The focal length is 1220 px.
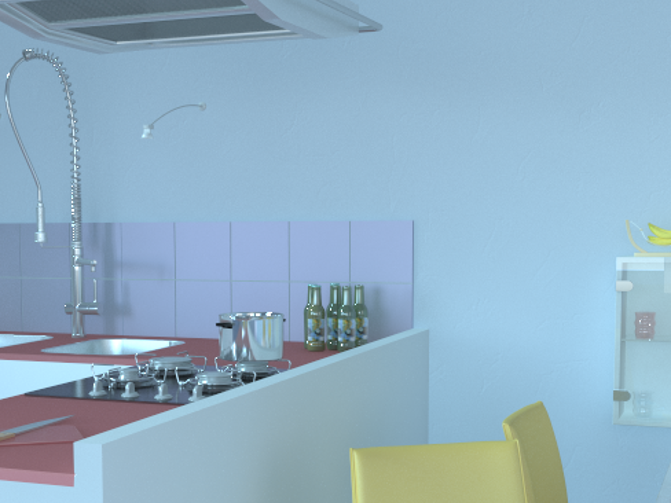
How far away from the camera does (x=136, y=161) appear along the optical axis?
3.95 metres

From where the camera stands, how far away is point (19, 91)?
4080 millimetres

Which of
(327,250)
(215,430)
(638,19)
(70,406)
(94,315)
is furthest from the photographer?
(94,315)

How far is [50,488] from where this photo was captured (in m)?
1.82

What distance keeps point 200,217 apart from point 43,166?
60 cm

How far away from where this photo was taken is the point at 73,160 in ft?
12.7

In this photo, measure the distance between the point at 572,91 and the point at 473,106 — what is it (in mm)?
278

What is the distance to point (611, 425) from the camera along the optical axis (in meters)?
3.50

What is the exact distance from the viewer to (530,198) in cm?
355

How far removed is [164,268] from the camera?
3912 millimetres

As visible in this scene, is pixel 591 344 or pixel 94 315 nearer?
pixel 591 344

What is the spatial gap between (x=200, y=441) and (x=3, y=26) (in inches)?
95.4

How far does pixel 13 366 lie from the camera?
3428 mm

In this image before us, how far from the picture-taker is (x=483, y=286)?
3.60 m

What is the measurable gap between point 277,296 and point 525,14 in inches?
43.3

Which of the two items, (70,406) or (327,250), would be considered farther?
(327,250)

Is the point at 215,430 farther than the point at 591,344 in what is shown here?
No

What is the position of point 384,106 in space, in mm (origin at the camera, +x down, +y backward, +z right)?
(-427, -3682, 141)

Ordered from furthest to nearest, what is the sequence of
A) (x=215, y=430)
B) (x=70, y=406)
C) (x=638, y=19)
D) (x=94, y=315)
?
(x=94, y=315) → (x=638, y=19) → (x=70, y=406) → (x=215, y=430)

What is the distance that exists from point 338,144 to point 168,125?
1.90 ft

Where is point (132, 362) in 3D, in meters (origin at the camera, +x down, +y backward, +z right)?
(0.30, -3.30, -0.56)

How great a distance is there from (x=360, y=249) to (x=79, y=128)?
3.46 ft

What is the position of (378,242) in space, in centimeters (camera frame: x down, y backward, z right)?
(-3, -368, 13)
